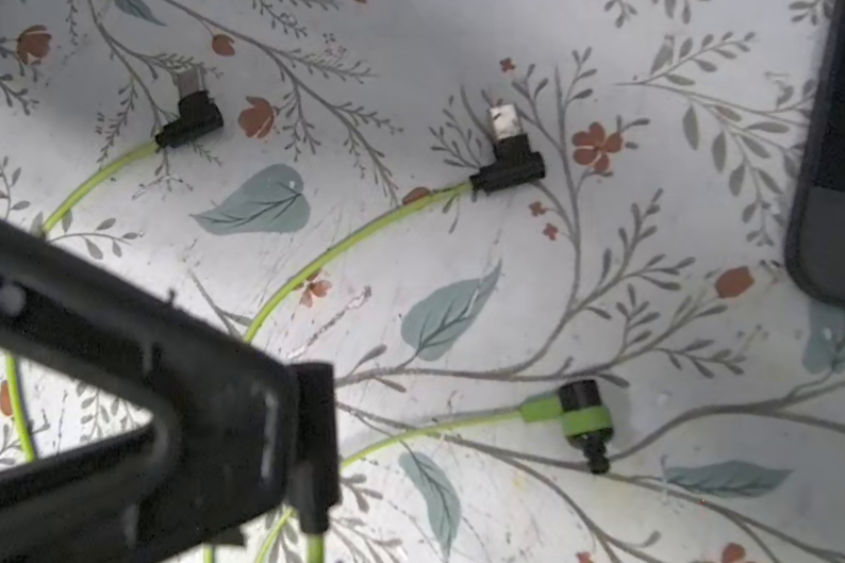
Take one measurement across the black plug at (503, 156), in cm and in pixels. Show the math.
Actual size ≈ 2.1 cm
Edges: (490, 108), (511, 186)
Apparent size = √((511 − 490)² + (186 − 108)²) = 81 px
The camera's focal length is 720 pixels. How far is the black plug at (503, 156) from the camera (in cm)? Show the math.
Depth = focal length × actual size ÷ apparent size = 720 × 2.1 ÷ 81 = 18.7 cm
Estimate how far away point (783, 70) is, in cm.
19.6
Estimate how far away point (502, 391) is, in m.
0.190
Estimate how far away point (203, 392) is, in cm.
7.6
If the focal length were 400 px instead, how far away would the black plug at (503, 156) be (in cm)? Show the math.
Depth = focal length × actual size ÷ apparent size = 400 × 2.1 ÷ 81 = 10.4 cm
